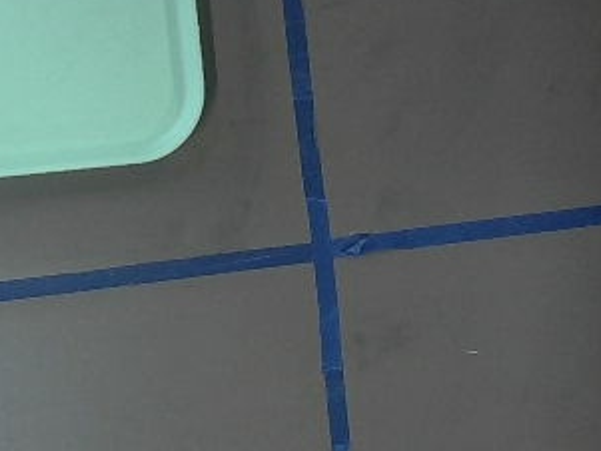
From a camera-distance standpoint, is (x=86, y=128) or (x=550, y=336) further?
(x=550, y=336)

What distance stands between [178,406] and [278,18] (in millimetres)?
200

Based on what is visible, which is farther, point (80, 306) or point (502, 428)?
point (502, 428)

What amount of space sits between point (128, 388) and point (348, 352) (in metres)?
0.114

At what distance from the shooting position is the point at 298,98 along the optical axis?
465mm

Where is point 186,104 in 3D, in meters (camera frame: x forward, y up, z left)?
(0.451, 0.059, 0.055)

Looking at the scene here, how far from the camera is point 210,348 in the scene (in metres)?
0.468

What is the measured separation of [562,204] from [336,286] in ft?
0.402

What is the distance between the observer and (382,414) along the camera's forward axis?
485mm

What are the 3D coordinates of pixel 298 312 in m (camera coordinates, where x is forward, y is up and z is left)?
(0.474, -0.044, 0.001)

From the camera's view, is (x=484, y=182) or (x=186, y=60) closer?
(x=186, y=60)

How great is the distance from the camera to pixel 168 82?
1.486ft

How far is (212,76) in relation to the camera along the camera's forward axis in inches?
18.02

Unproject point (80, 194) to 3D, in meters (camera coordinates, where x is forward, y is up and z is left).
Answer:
(0.452, 0.015, 0.108)

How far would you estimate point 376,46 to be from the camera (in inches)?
18.47

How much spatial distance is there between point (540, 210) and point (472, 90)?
7.1cm

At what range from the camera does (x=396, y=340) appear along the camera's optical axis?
483 millimetres

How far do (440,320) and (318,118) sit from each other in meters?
0.121

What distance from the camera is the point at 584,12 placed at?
0.484 metres

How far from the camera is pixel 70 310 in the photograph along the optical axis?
0.456 m

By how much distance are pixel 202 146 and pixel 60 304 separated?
4.18 inches
